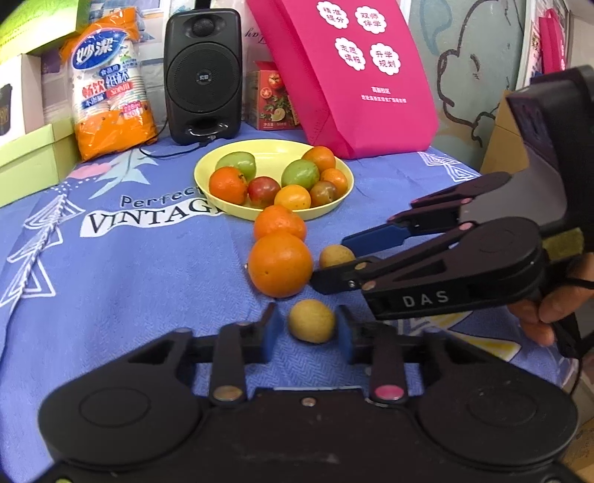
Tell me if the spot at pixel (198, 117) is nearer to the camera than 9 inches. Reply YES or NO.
NO
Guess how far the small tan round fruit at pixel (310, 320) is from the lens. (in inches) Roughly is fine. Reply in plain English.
The distance between the lens and the small tan round fruit at pixel (310, 320) is 6 inches.
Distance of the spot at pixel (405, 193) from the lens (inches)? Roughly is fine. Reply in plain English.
Measured from the camera, the spot at pixel (405, 193) is 13 inches away.
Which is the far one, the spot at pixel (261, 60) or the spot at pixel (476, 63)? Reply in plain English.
Between the spot at pixel (261, 60) and the spot at pixel (476, 63), the one lying at greater depth is the spot at pixel (476, 63).
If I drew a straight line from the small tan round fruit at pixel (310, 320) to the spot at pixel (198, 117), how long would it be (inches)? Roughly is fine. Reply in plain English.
The direct distance between the small tan round fruit at pixel (310, 320) and the spot at pixel (198, 117) works out to 15 inches.
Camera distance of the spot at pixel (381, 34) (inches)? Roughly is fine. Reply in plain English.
The estimated depth of the spot at pixel (381, 34) from the camera is 17 inches.
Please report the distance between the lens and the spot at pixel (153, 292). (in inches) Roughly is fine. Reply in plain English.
The depth of the spot at pixel (153, 292) is 7 inches.
